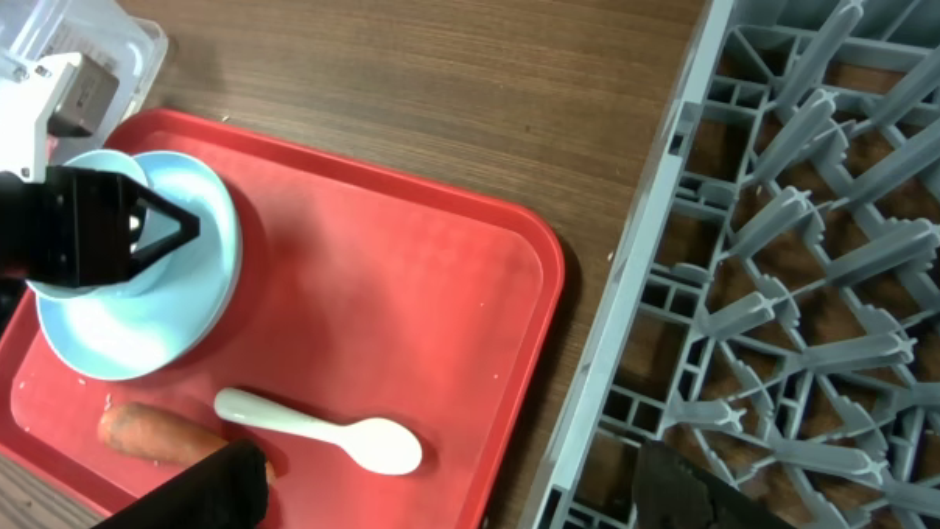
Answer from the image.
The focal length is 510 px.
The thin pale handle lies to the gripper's left.
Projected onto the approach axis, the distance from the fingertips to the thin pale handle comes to 21 centimeters.
